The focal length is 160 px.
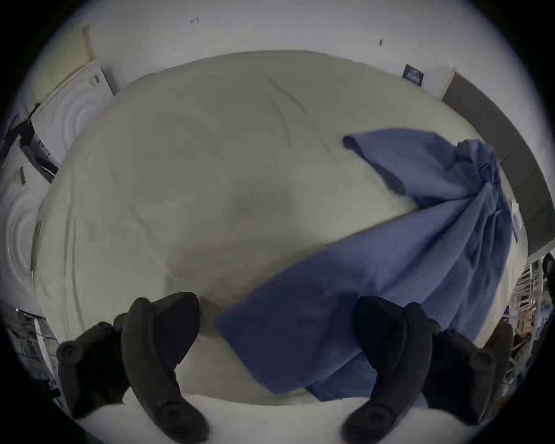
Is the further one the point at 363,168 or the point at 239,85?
the point at 239,85

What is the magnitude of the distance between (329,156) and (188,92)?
0.258 meters

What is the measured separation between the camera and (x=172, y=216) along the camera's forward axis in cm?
10.2

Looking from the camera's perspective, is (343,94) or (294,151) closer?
(294,151)

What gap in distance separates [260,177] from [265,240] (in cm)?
4.8

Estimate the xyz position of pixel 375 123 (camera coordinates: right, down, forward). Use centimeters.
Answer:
(12.9, -13.1, 16.7)

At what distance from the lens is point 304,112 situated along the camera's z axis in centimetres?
16.0

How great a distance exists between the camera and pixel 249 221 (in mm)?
103

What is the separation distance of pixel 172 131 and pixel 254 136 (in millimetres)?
101

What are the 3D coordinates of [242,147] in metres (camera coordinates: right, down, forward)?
(-0.030, -0.065, 0.130)

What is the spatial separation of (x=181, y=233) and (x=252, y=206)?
5.2cm

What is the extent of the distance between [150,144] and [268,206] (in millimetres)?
161

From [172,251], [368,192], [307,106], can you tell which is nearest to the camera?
[172,251]

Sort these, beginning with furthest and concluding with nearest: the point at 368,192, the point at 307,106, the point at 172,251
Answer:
the point at 307,106
the point at 368,192
the point at 172,251

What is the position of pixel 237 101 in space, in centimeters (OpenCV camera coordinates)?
(-5.1, -15.2, 16.6)

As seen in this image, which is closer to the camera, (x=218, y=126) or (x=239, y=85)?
(x=218, y=126)

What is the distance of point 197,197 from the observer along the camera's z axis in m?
0.109

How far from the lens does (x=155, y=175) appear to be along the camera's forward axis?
0.383ft

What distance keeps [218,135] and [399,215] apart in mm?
178

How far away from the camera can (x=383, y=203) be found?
0.379 ft

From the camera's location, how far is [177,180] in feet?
0.375

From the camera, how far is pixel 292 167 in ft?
0.402

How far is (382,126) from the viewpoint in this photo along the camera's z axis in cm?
16.8
